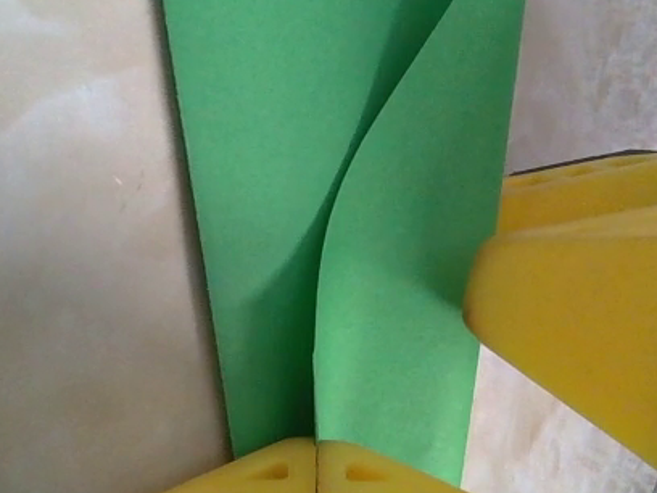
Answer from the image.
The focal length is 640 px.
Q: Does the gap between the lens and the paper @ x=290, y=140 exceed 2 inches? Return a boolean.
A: true
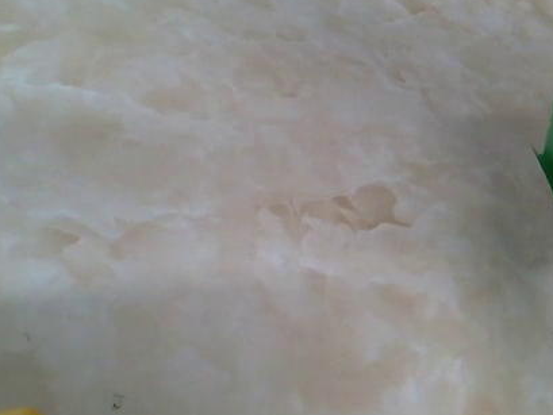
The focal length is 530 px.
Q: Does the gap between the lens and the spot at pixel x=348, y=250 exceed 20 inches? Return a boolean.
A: false
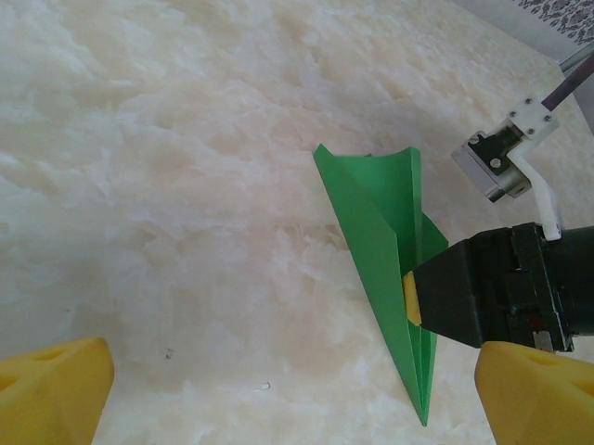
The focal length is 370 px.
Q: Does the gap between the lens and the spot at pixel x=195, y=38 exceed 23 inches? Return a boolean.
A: false
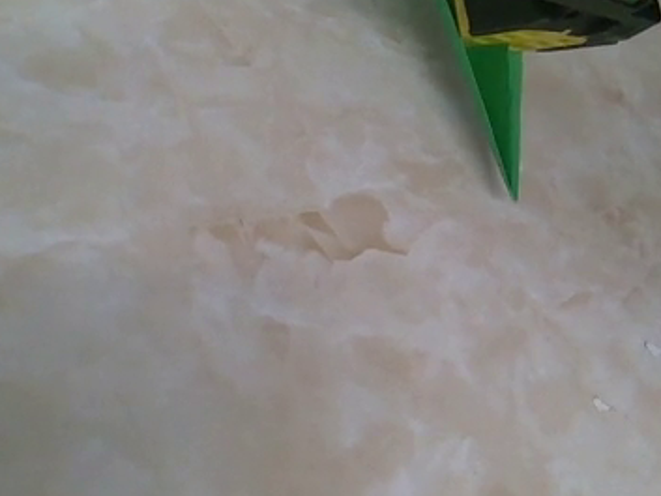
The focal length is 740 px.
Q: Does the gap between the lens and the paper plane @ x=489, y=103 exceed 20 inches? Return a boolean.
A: false
